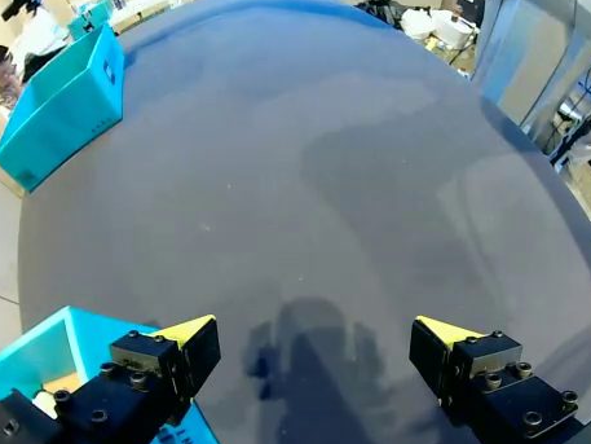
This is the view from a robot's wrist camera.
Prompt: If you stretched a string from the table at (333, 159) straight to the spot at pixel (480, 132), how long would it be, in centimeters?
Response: 25.8 centimetres

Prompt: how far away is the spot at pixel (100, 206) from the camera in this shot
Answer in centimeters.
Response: 35.2 centimetres

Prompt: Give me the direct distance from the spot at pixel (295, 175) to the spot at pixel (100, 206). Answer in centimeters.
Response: 31.2 centimetres

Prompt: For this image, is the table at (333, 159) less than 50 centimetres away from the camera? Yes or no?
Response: Yes

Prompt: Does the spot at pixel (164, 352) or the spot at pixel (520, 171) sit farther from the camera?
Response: The spot at pixel (520, 171)

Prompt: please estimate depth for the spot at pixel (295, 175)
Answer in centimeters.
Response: 34.0 centimetres

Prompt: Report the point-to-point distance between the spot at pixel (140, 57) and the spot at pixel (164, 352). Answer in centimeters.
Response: 78.8 centimetres

